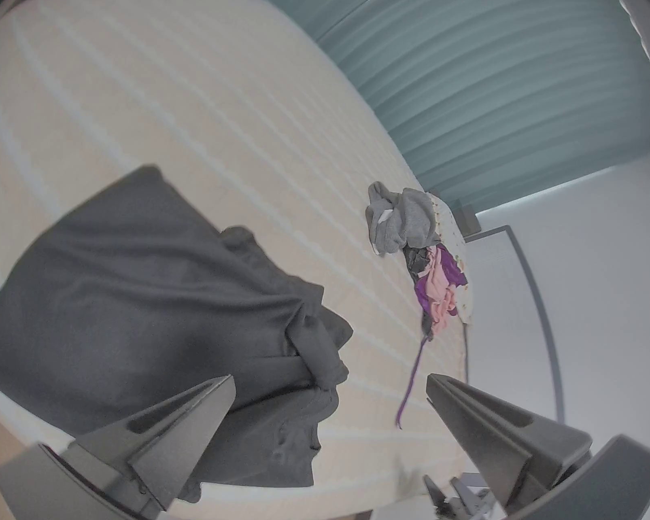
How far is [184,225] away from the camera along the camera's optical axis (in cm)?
15.8

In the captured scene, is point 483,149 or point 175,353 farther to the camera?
point 483,149

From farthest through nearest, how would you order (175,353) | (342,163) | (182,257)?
(342,163) → (182,257) → (175,353)

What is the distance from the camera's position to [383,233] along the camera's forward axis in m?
0.41

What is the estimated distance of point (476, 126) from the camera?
42.17 inches

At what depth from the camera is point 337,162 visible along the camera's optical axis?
0.44 metres

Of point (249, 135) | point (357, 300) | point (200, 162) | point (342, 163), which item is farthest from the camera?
point (342, 163)

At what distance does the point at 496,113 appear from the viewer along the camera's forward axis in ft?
3.12

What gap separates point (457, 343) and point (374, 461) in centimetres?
78.0

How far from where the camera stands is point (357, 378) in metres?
0.28

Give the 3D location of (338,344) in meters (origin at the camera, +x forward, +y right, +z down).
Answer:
(0.244, 0.017, 0.103)

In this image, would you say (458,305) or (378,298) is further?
(458,305)

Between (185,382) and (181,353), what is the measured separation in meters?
0.02

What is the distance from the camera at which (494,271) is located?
103.0cm

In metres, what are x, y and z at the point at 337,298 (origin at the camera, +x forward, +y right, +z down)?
(0.302, 0.018, 0.055)

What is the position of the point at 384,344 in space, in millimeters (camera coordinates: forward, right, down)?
(358, 110, 155)

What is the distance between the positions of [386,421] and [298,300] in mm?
287

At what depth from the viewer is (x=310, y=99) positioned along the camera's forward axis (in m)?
0.46

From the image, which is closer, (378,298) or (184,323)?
(184,323)

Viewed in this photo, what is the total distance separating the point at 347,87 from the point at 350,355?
3.474 ft

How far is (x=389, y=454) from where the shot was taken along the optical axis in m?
0.27

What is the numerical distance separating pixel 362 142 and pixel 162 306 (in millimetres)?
680

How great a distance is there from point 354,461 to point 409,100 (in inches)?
66.87
